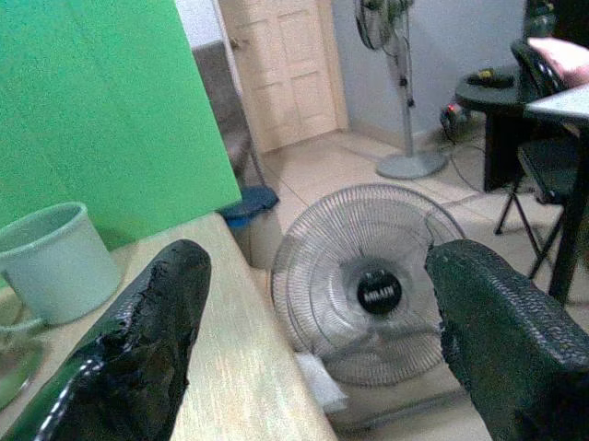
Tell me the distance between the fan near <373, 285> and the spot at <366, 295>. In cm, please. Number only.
2.5
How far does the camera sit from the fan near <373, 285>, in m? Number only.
0.748
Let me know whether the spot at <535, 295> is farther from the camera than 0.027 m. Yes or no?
Yes
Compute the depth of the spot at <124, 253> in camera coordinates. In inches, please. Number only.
15.9
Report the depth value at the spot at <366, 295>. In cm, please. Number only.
74.7
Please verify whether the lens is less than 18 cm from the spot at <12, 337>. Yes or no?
No
